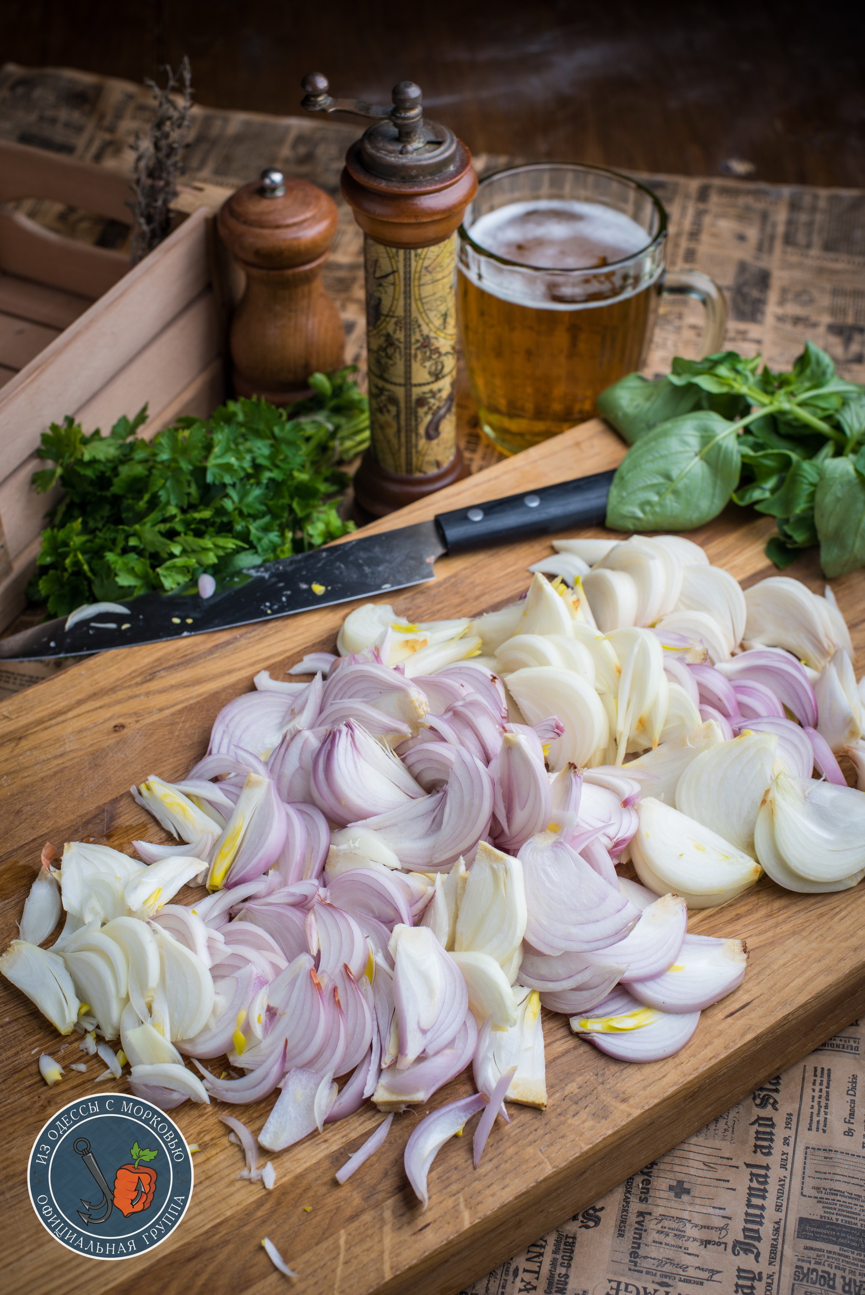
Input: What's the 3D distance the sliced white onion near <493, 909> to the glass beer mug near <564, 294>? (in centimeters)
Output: Approximately 34.7 cm.
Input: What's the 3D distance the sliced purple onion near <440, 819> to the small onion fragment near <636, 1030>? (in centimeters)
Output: Approximately 11.5 cm.
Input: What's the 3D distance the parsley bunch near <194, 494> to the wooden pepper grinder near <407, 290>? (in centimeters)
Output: Approximately 14.2 cm.
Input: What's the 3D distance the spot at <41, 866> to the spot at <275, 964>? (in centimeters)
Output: Approximately 11.4 cm.
